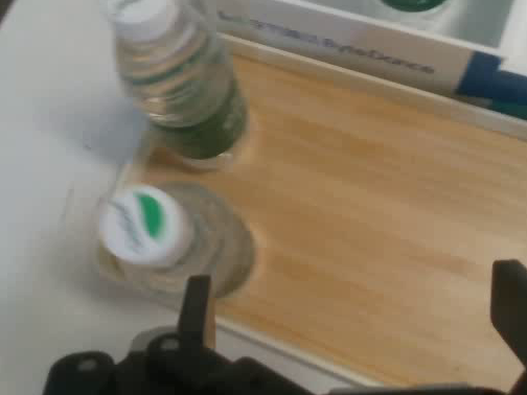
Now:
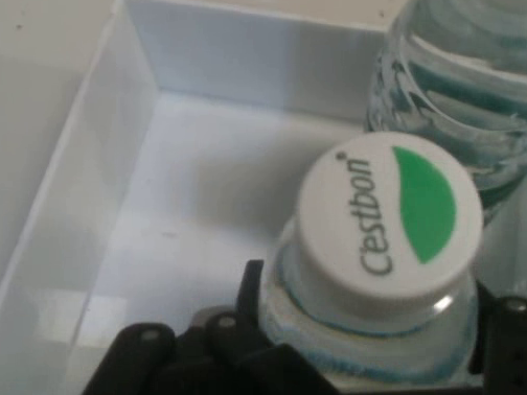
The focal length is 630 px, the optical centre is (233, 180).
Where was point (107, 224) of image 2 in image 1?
out of view
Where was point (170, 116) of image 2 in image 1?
out of view
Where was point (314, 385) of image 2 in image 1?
on the gripper
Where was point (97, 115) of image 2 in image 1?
out of view
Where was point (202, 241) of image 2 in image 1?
out of view
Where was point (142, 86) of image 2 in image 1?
out of view
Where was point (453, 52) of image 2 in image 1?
out of view
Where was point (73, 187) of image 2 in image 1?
out of view
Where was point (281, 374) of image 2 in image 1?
on the gripper
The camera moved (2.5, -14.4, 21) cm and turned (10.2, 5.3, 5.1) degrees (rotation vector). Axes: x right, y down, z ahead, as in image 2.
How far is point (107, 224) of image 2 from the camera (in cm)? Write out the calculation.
Same point in image 1: out of view, so can't triangulate
Depth: about 30.6 cm
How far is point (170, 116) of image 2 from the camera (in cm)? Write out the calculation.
Same point in image 1: out of view, so can't triangulate
Depth: about 33.6 cm
